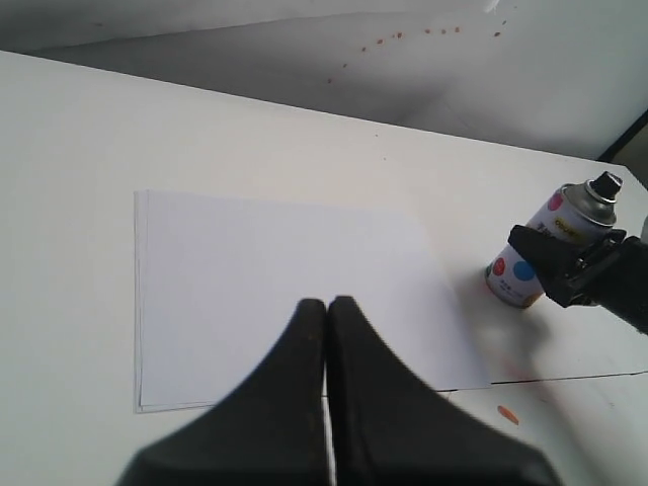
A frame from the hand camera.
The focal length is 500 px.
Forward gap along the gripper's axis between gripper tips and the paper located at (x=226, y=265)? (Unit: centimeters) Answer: around 30 cm
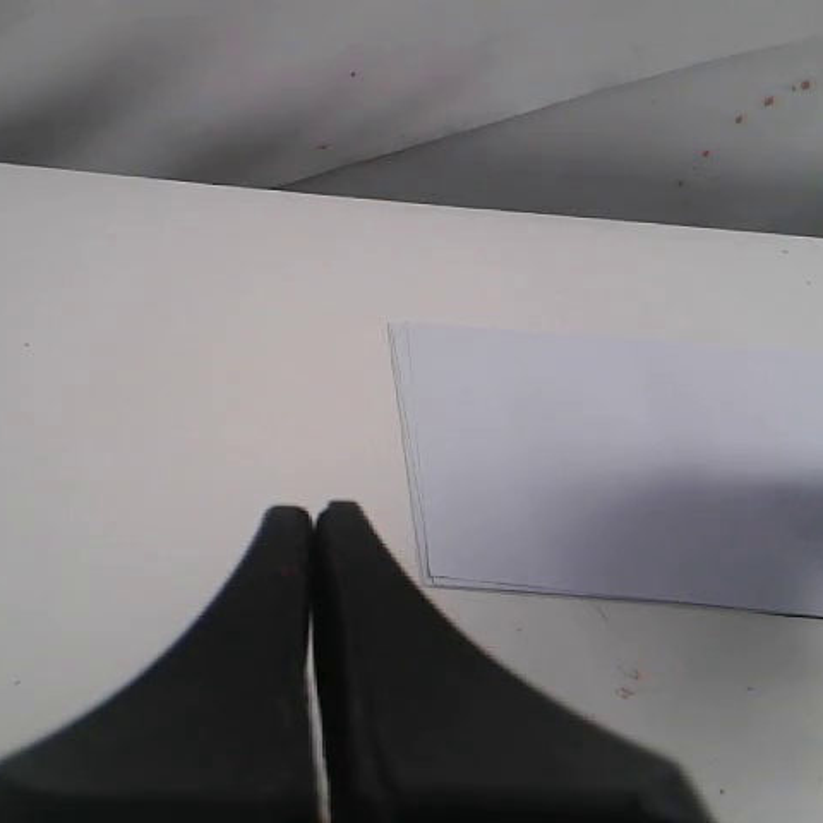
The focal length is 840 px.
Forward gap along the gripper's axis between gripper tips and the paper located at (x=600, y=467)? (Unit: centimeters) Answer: around 28 cm
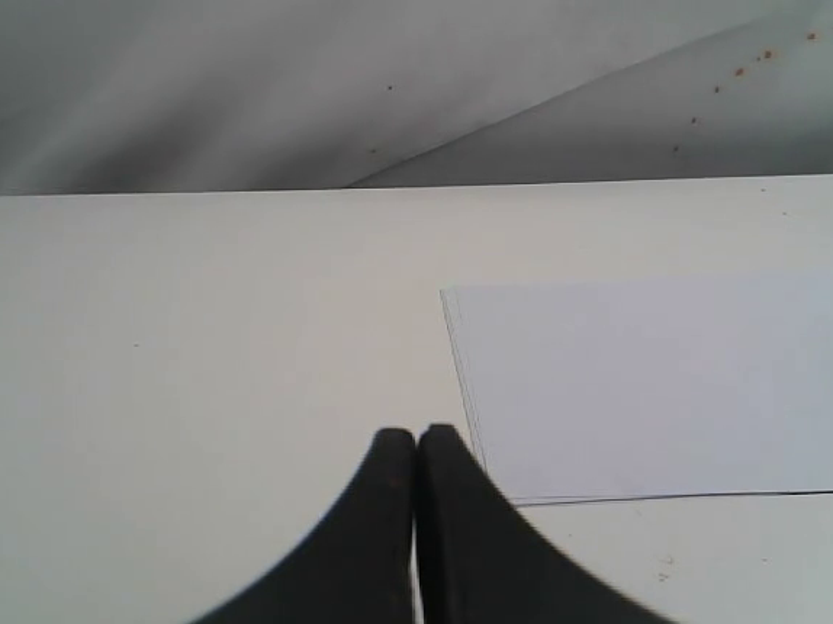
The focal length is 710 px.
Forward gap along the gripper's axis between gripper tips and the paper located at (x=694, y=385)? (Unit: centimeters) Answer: around 29 cm
